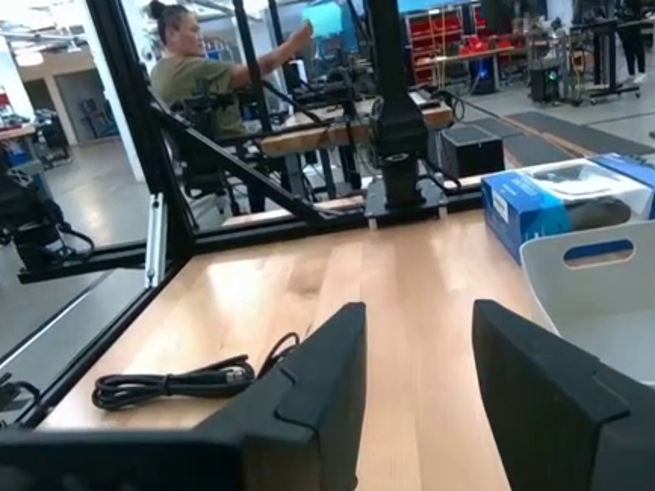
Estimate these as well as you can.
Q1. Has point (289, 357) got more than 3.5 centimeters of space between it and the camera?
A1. yep

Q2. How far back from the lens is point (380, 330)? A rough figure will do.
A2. 48 centimeters

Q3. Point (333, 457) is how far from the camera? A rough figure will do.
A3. 6 centimeters

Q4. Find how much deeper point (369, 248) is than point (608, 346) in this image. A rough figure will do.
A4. 32 centimeters

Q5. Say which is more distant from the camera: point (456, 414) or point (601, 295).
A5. point (601, 295)

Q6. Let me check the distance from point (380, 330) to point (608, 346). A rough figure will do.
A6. 21 centimeters

